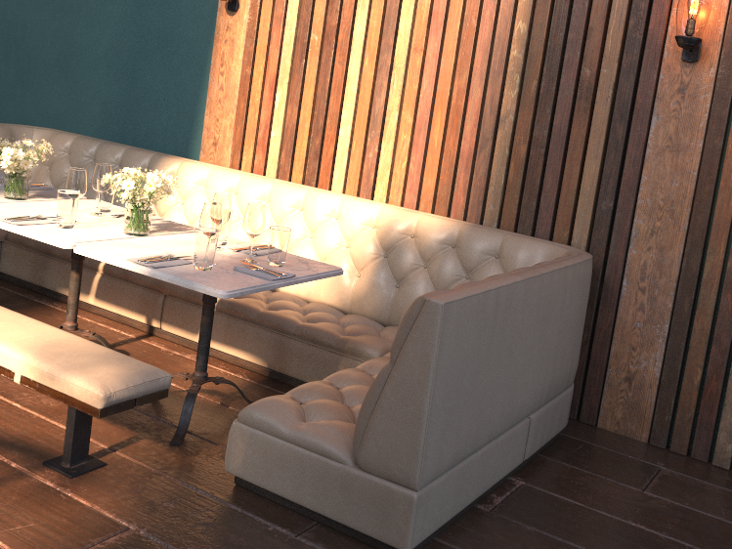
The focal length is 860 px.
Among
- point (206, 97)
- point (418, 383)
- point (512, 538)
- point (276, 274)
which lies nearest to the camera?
point (418, 383)

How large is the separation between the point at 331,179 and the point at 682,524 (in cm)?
259

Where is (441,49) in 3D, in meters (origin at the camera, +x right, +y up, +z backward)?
(0.40, 1.19, -4.46)

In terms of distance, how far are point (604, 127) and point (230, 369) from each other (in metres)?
2.16

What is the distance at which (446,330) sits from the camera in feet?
8.82

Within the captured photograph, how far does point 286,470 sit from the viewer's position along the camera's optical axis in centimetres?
302

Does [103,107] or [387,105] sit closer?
[387,105]

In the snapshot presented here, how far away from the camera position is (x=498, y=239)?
4.20 metres

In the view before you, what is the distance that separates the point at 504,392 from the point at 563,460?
76 centimetres

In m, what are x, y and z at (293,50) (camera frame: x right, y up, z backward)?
(-0.42, 1.30, -4.97)

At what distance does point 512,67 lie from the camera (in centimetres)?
424

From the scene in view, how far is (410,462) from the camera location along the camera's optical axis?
9.05ft

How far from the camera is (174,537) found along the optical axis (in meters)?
2.82

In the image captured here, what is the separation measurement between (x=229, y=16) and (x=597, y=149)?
246cm

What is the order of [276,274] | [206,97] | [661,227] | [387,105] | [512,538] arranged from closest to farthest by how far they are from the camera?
1. [512,538]
2. [276,274]
3. [661,227]
4. [387,105]
5. [206,97]

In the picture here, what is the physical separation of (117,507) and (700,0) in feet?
9.95

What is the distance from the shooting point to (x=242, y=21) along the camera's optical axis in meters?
5.15

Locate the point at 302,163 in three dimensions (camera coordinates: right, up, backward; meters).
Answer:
(-0.37, 0.64, -5.00)

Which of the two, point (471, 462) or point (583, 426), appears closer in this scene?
point (471, 462)

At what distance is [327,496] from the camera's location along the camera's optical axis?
9.62 feet

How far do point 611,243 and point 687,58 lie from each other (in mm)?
932

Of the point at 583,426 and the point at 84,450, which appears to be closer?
the point at 84,450

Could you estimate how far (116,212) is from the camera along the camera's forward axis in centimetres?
432
